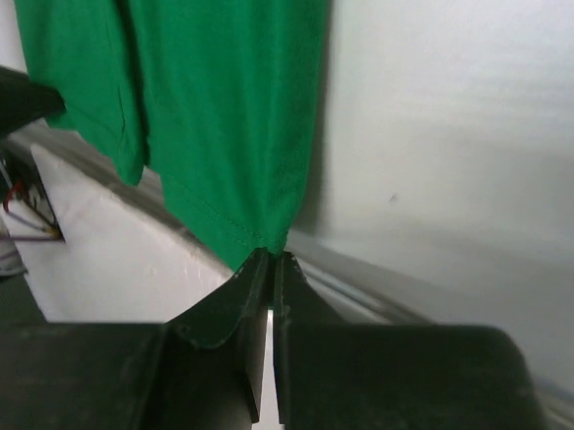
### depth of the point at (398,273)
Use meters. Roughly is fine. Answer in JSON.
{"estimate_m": 0.13}

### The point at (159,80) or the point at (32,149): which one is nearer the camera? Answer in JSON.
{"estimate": "point at (159,80)"}

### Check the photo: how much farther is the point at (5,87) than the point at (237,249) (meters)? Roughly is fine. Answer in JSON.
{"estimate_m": 0.07}

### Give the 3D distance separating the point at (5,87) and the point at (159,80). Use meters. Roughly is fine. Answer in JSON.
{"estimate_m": 0.15}

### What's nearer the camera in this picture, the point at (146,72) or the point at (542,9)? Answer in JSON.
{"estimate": "point at (542,9)"}

